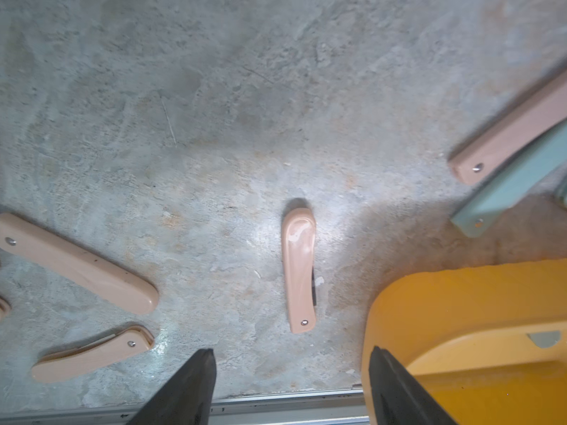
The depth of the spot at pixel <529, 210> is 0.158m.
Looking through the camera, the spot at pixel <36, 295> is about 0.173m away.
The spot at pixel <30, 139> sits 0.133m from the camera.
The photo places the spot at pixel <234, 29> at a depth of 0.117m.
